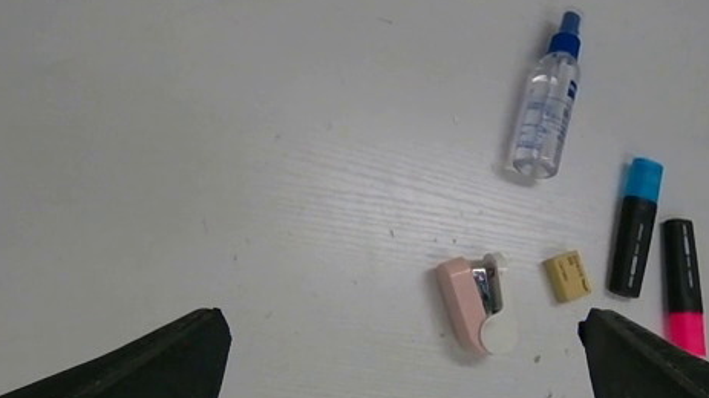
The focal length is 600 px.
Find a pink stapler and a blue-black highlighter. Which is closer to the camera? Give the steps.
Pink stapler: pixel (473, 285), depth ≈ 37.2 cm
Blue-black highlighter: pixel (640, 201), depth ≈ 43.9 cm
Compare the depths: 37.2 < 43.9
Closer: pink stapler
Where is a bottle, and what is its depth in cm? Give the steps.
Location: (552, 91)
Opposite edges: (527, 88), (573, 99)
Apparent size = √((573 - 527)² + (99 - 88)²) = 47 px
Actual size ≈ 3.4 cm
Depth = focal length × actual size / apparent size = 600 × 3.4 / 47 = 43.4 cm
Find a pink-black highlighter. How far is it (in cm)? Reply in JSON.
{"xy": [680, 270], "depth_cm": 44.7}
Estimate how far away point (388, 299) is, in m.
0.377
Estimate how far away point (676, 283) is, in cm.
44.6
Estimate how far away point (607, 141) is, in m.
0.455
